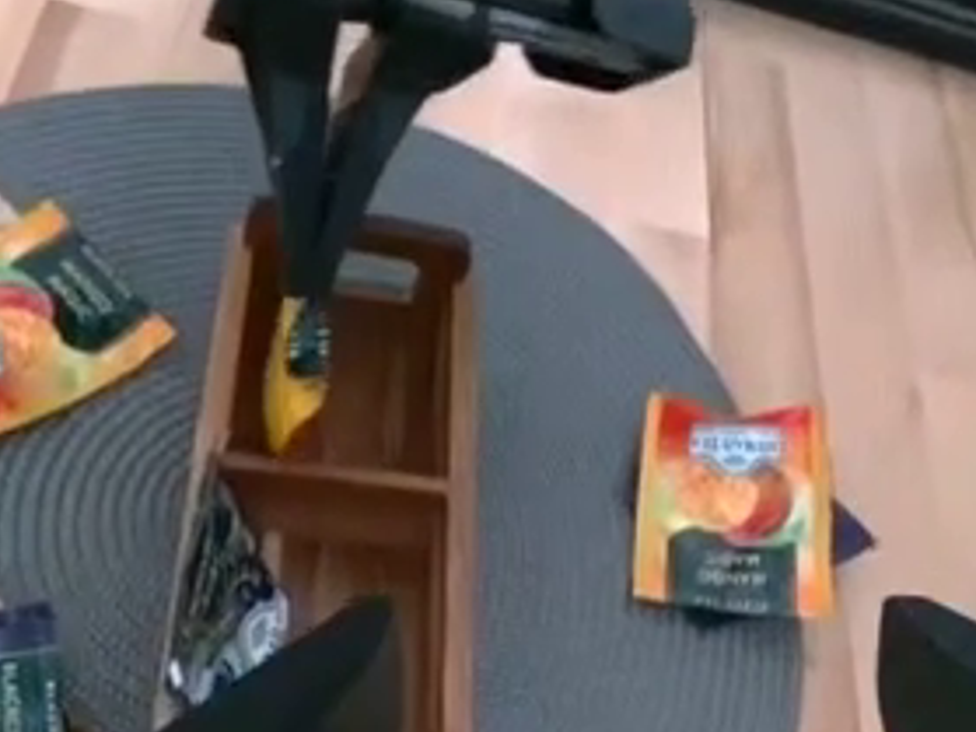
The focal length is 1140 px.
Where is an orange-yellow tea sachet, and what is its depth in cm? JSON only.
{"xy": [732, 478], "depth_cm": 39.2}
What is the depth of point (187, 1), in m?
0.458
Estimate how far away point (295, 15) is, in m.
0.273
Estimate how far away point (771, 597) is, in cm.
37.6
